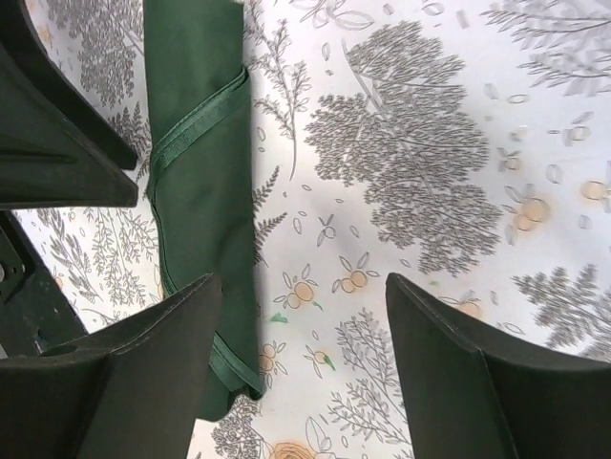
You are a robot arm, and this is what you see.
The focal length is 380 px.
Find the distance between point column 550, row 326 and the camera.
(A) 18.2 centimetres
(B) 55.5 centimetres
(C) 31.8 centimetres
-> (A) 18.2 centimetres
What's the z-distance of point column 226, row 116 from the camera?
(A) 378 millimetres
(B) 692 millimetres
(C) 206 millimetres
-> (C) 206 millimetres
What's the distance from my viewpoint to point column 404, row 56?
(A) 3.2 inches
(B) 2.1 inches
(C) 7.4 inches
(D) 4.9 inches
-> (C) 7.4 inches
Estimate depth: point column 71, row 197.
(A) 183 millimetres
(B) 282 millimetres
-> (A) 183 millimetres
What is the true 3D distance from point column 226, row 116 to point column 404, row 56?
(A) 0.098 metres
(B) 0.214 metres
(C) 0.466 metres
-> (A) 0.098 metres
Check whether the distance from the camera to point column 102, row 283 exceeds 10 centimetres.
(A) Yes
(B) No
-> (A) Yes
